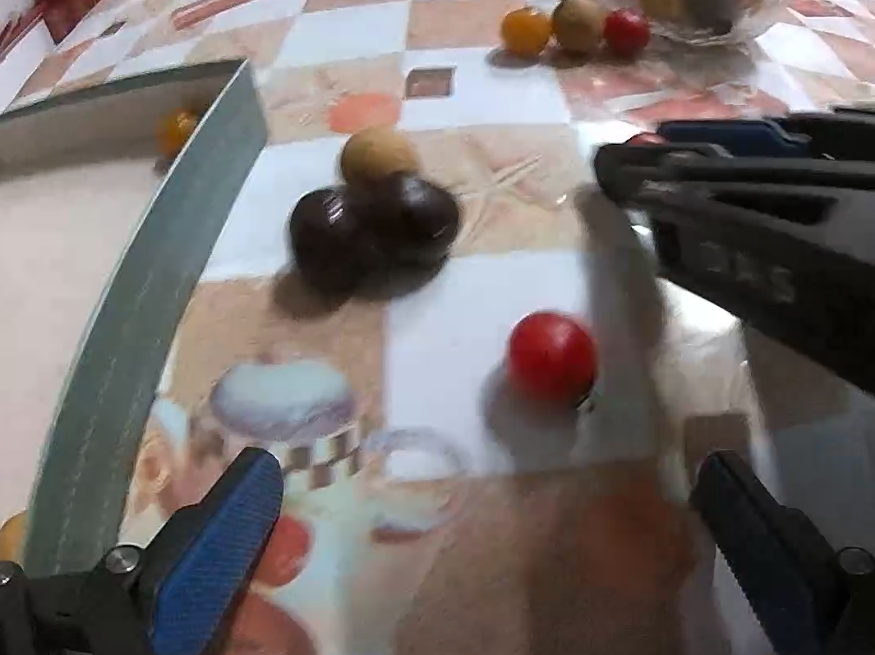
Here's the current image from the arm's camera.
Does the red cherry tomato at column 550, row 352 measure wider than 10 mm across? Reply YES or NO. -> YES.
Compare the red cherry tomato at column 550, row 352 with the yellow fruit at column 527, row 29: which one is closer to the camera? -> red cherry tomato
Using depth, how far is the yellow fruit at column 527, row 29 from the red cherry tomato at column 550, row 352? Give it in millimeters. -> 157
